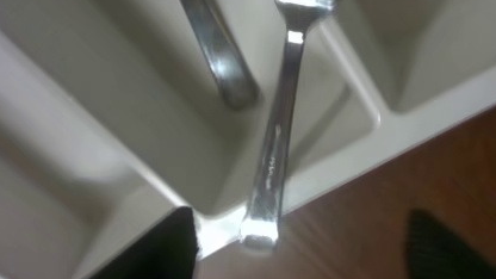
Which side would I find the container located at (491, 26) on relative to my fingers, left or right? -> right
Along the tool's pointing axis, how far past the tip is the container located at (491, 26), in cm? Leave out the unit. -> 9.6
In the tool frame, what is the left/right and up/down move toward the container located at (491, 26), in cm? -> right by 8.6 and up by 2.3
